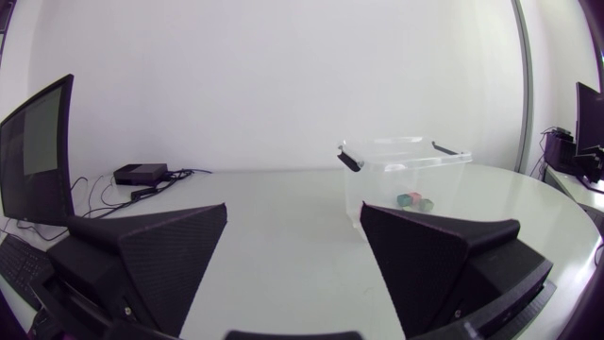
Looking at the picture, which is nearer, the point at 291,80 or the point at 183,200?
the point at 183,200

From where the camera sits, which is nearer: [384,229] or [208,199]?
[384,229]

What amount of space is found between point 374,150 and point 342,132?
295mm

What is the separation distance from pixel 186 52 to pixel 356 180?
0.76 metres

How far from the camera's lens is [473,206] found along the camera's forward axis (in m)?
0.44

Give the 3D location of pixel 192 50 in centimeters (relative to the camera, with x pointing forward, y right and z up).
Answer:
(69.4, -39.2, 40.1)

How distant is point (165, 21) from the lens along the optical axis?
0.65 meters

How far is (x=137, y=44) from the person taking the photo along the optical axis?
0.67 meters

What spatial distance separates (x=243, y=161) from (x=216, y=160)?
4.46 inches

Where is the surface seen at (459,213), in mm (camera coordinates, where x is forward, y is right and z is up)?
(426, 440, -159)

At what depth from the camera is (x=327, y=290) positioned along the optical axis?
0.930 ft

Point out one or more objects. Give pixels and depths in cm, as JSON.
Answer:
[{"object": "container", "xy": [404, 175], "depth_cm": 33.8}]

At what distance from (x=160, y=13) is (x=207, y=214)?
98.9 cm

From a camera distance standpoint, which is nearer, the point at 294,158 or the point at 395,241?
the point at 395,241

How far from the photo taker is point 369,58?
70.9cm

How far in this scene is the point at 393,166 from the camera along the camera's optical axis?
1.054 ft

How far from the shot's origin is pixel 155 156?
0.81m

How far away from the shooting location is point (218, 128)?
0.78 metres
